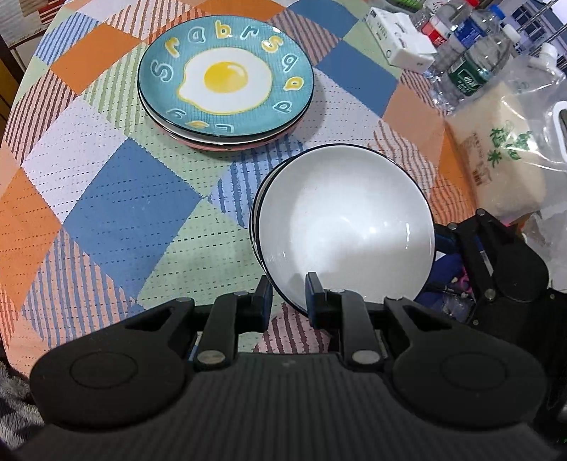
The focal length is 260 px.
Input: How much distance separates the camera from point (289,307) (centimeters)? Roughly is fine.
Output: 25 cm.
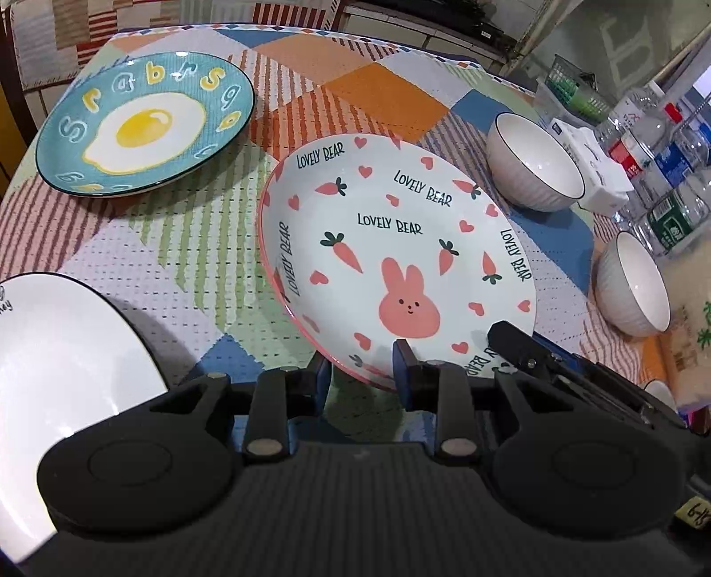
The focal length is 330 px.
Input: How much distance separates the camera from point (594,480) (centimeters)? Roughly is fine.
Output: 4 cm.
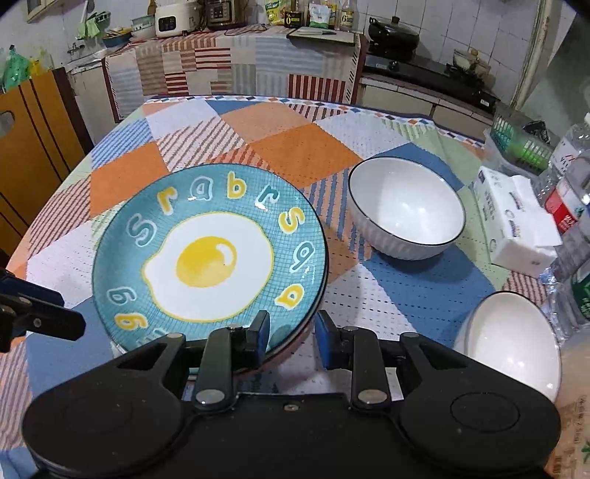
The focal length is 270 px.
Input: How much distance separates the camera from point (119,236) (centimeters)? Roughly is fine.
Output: 22 cm.
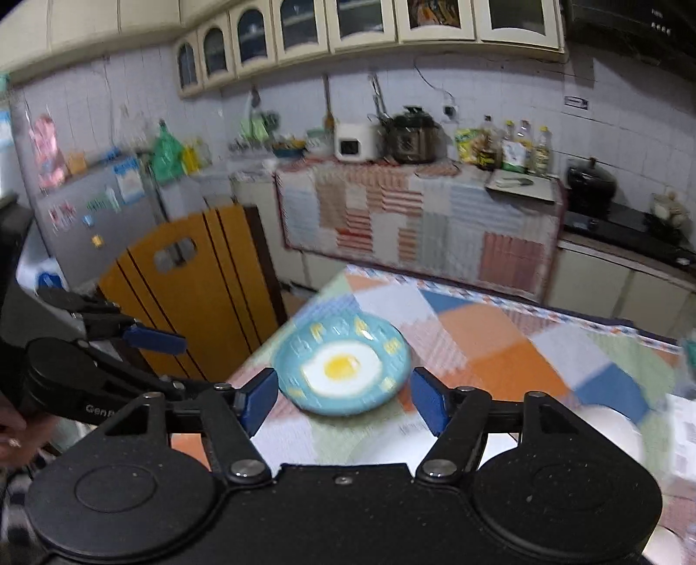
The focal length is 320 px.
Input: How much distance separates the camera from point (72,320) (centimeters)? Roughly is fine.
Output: 15 cm.
